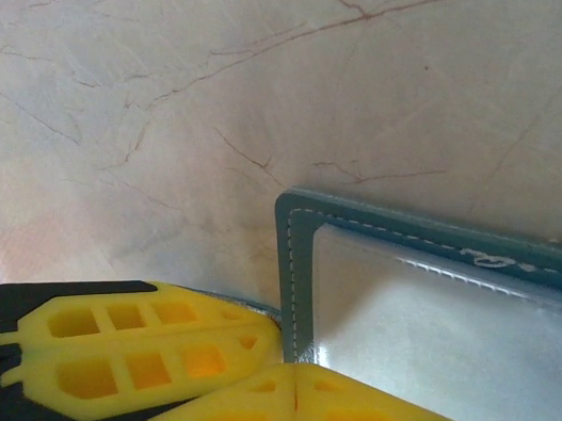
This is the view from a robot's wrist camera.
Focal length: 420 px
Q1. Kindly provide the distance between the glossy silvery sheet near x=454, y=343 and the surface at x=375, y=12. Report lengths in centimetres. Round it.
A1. Approximately 6 centimeters

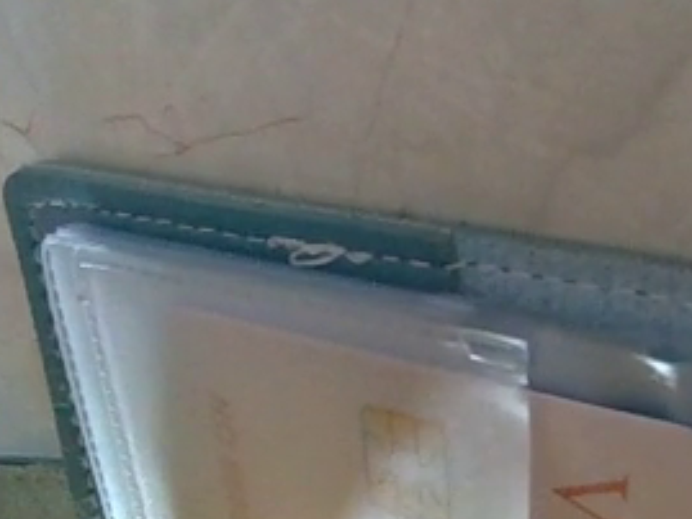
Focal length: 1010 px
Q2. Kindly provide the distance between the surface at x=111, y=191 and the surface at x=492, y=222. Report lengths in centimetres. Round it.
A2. Approximately 4 centimeters

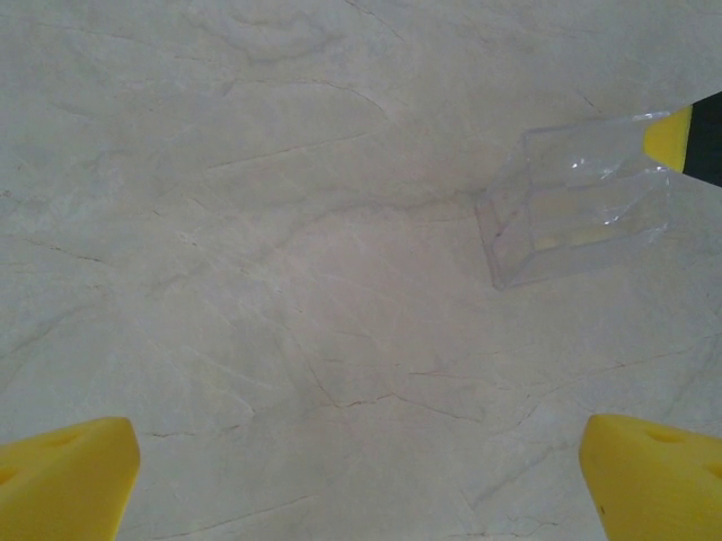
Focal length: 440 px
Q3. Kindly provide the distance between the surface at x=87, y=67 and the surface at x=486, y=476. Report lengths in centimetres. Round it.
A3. Approximately 34 centimeters

